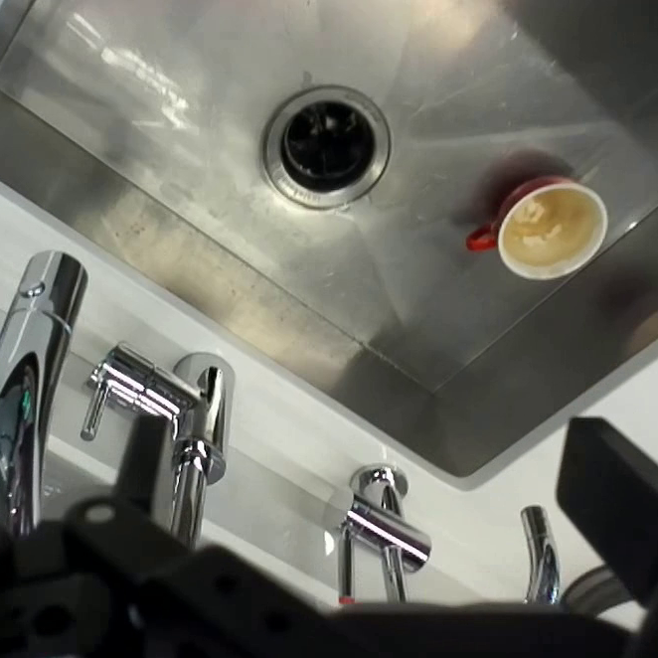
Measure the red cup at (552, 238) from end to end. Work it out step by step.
Real span ≈ 9.7 cm
Edge pixels: (508, 196), (583, 267)
Span in pixels = √((583 - 508)² + (267 - 196)²) = 103 px
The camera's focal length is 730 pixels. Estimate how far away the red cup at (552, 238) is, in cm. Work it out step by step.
Distance = focal length × real span / span in pixels = 730 × 9.7 / 103 = 68.7 cm
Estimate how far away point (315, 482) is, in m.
0.687
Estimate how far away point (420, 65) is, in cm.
63.4
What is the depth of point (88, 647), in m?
0.111
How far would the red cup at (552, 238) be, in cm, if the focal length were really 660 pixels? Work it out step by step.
Distance = focal length × real span / span in pixels = 660 × 9.7 / 103 = 62.2 cm
